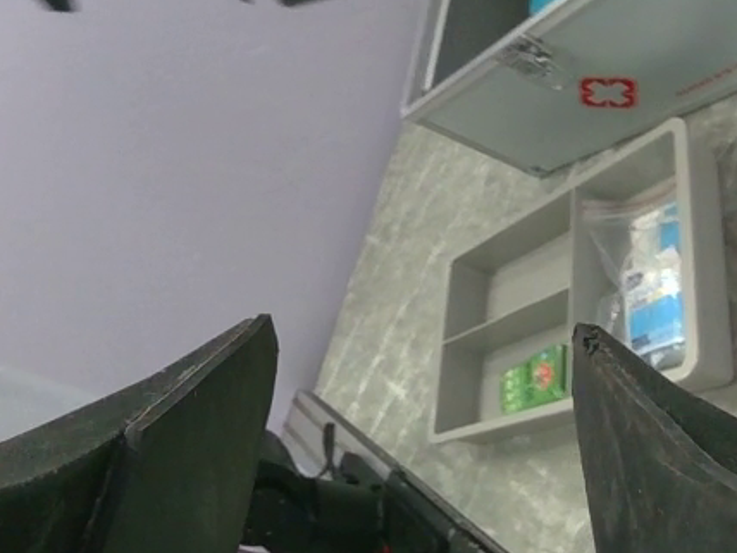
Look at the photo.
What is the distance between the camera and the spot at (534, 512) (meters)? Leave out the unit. 0.444
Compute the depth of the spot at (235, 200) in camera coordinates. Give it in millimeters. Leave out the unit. 827
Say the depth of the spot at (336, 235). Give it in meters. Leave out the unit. 0.869
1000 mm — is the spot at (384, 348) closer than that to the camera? yes
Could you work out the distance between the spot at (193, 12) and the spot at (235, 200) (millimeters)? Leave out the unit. 201
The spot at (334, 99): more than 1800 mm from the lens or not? no
